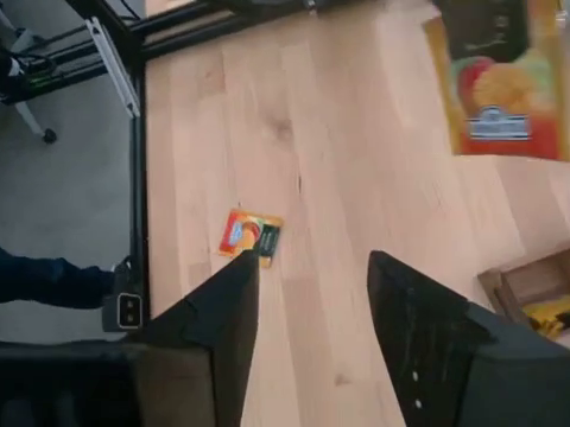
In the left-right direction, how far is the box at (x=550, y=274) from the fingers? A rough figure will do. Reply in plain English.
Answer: Around 11 inches right.
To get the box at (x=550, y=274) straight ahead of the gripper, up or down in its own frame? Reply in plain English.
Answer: Shift down.
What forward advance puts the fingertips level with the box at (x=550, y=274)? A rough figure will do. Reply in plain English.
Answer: 10 inches in the pointing direction.
